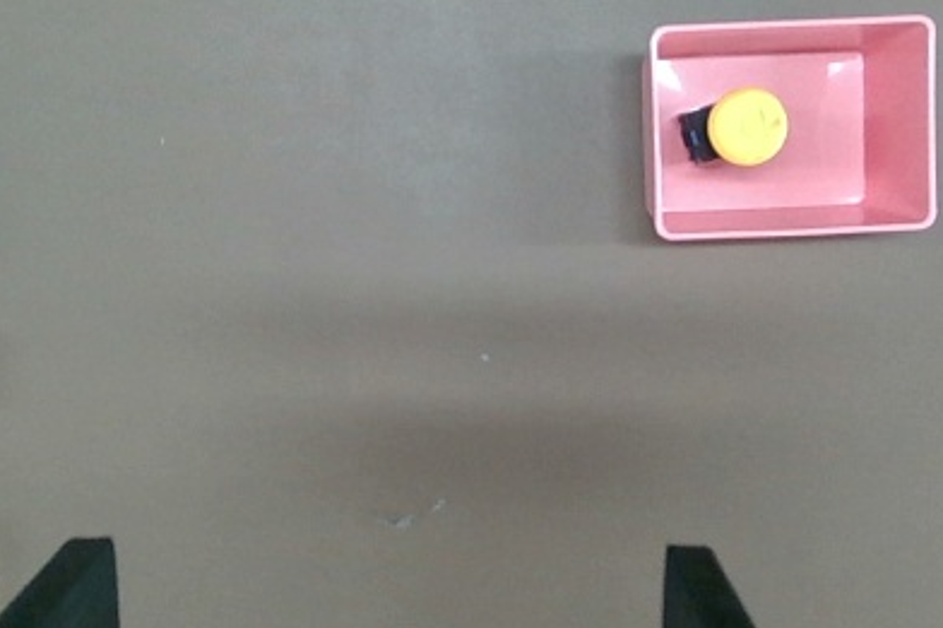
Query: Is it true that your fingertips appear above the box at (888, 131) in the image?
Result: No.
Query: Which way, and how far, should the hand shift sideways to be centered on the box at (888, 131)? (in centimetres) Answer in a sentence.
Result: The side offset from the fingertips to the box at (888, 131) works out to 25cm right.
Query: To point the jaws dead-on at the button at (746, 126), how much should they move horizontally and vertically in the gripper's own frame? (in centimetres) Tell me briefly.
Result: It's 15cm right and 8cm up in the gripper's frame.
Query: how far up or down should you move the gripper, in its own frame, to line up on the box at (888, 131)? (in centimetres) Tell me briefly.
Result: Move 7cm up.
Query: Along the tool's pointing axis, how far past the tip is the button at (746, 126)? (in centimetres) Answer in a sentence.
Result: The approach-axis offset between the TCP and the button at (746, 126) is 30cm.
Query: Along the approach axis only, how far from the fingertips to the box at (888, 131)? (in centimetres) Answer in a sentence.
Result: Along the tool axis, the box at (888, 131) sits beyond the tool tip by 36cm.
